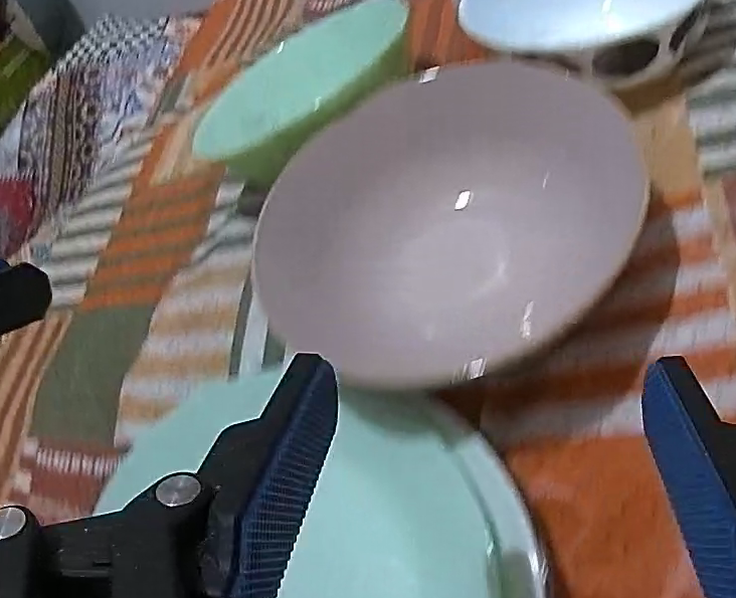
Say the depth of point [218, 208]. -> 396 mm
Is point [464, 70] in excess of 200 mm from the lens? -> Yes
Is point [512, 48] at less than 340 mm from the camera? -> Yes
